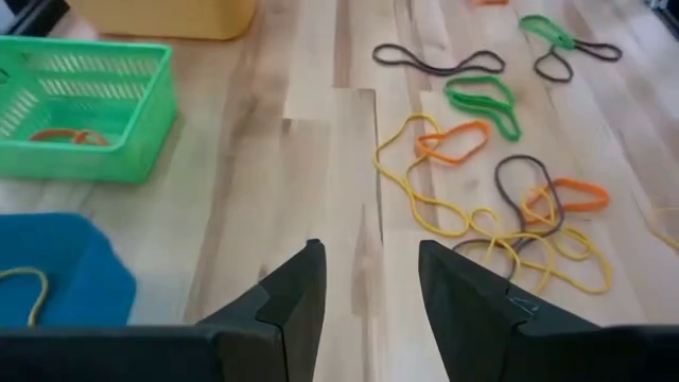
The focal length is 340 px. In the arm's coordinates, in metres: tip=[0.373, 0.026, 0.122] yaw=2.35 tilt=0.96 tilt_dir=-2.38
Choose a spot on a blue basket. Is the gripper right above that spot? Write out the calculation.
Blue basket: at (55, 243)
Going straight down, the gripper lands at: (354, 343)
Offset right in the image ~ -0.182 m
Offset up in the image ~ 0.048 m
Image right, in the arm's axes = (cos(yaw), sin(yaw)) = (cos(2.35), sin(2.35)) = (-0.703, 0.711)
Image up, in the arm's axes = (-sin(yaw), cos(yaw)) = (-0.711, -0.703)
Move = offset right * image right + offset up * image up = -0.182 * (-0.703, 0.711) + 0.048 * (-0.711, -0.703) = (0.094, -0.163) m
New position = tip + move = (0.373, 0.026) + (0.094, -0.163) = (0.467, -0.137) m
Length of the move = sqrt(0.094**2 + (-0.163)**2) = 0.188 m
Lined up (within 0.02 m)? 0.188 >= 0.02, so no
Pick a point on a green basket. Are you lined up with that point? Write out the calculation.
Green basket: at (81, 85)
Going straight down, the gripper lands at: (354, 343)
Offset right in the image ~ -0.242 m
Offset up in the image ~ 0.210 m
Image right, in the arm's axes = (cos(yaw), sin(yaw)) = (cos(2.35), sin(2.35)) = (-0.703, 0.711)
Image up, in the arm's axes = (-sin(yaw), cos(yaw)) = (-0.711, -0.703)
Move = offset right * image right + offset up * image up = -0.242 * (-0.703, 0.711) + 0.210 * (-0.711, -0.703) = (0.021, -0.320) m
New position = tip + move = (0.373, 0.026) + (0.021, -0.320) = (0.394, -0.294) m
Length of the move = sqrt(0.021**2 + (-0.320)**2) = 0.321 m
Lined up (within 0.02 m)? 0.321 >= 0.02, so no
